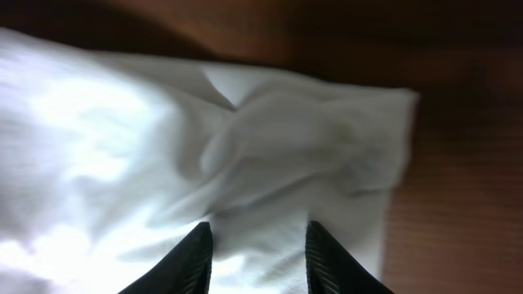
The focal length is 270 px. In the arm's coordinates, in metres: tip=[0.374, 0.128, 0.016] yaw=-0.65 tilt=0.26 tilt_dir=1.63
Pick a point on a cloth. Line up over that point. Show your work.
Cloth: pixel (157, 144)
Spot straight below the gripper: (266, 216)
Offset right in the picture ~ -0.046 m
Offset up in the picture ~ 0.031 m
Picture right, in the arm's axes = (cos(yaw), sin(yaw)) = (cos(-0.65), sin(-0.65)) = (0.796, -0.605)
Picture up, in the arm's axes = (-sin(yaw), cos(yaw)) = (0.605, 0.796)
Move = offset right * picture right + offset up * picture up = -0.046 * (0.796, -0.605) + 0.031 * (0.605, 0.796) = (-0.018, 0.053) m
Target = tip + move = (0.374, 0.128) + (-0.018, 0.053) = (0.356, 0.181) m
Length of the move = sqrt((-0.018)**2 + 0.053**2) = 0.056 m
Lined up before moving (within 0.02 m)? 0.056 >= 0.02, so no
